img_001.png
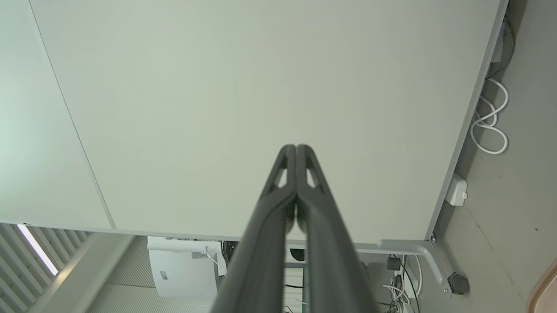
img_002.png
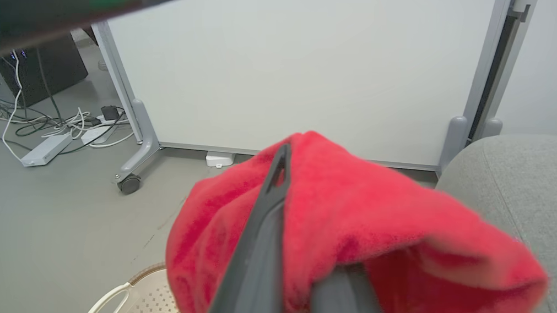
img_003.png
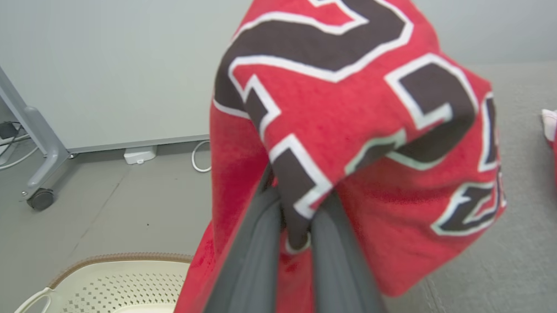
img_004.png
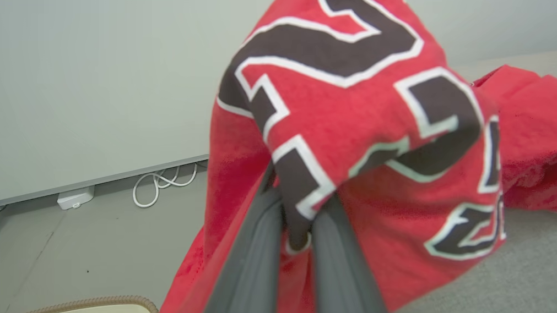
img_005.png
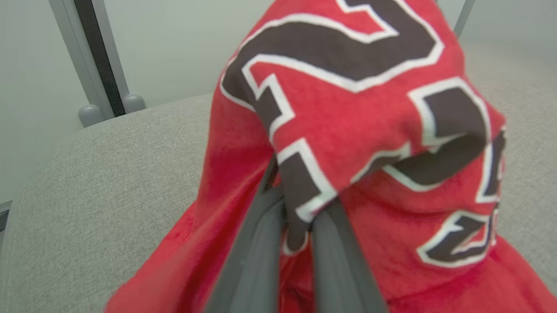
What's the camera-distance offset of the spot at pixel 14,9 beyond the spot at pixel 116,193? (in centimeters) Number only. 16.0
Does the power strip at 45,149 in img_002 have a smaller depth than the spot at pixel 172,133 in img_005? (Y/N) N
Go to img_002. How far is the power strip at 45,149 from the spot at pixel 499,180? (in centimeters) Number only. 144.4
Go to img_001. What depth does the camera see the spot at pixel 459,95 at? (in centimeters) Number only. 67.3
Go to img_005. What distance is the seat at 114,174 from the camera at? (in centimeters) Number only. 25.4
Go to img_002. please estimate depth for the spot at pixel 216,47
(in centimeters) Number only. 70.8
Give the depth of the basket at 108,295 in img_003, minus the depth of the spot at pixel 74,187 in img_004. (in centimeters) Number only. -32.4
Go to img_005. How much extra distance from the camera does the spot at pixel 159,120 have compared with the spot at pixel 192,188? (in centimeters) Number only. 8.9
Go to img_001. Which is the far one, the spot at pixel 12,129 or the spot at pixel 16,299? spot at pixel 16,299
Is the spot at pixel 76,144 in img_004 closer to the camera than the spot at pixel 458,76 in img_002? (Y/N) N
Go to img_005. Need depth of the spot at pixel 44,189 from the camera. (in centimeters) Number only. 25.5
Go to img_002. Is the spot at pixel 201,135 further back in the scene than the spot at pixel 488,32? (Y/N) Y
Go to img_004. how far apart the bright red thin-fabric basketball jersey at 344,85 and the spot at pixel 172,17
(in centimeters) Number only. 68.9
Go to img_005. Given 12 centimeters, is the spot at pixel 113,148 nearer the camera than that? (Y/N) N
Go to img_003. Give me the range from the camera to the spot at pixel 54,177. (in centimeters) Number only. 91.0
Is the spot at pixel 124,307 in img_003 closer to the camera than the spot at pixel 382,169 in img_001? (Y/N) Y
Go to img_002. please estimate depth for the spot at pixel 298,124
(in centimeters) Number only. 78.1
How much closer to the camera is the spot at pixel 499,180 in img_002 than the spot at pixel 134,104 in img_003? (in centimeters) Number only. 47.5
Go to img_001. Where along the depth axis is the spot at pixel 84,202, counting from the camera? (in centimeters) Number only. 100.3
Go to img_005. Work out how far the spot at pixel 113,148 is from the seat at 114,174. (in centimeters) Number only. 4.6
